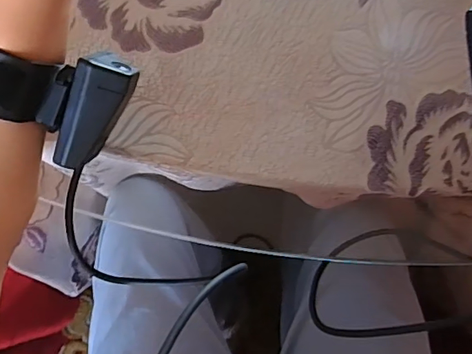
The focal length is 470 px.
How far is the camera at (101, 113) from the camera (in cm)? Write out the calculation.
Edge pixels: (112, 55), (81, 171)
True span ≈ 7.1 cm
Apparent span = sqrt((112 - 81)^2 + (171 - 55)^2) = 120 px
Distance from the camera = focal length * true span / apparent span = 470 * 7.1 / 120 = 27.8 cm
